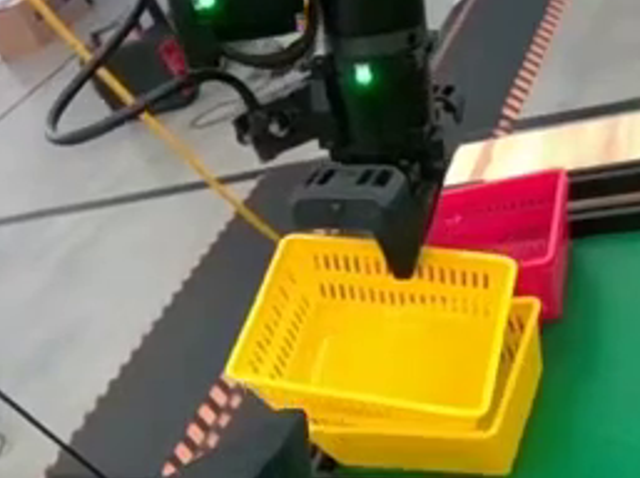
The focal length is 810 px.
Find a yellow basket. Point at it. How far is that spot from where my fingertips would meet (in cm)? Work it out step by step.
Where the fingertips would meet: at (505, 458), depth: about 11.0 cm
Yellow basket: at (364, 347), depth: about 54.3 cm
Forward = object depth - fingertip depth = 54.3 - 11.0 = 43.3 cm
Right of the fingertips: about -5.4 cm
Down from the fingertips: about 0.1 cm
Distance = sqrt(forward^2 + right^2 + down^2) = sqrt(43.3^2 + (-5.4)^2 + 0.1^2) = 43.6 cm
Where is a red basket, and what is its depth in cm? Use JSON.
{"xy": [504, 217], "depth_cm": 65.2}
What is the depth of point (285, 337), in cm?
51.9
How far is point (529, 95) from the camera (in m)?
2.84
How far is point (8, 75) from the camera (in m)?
5.86
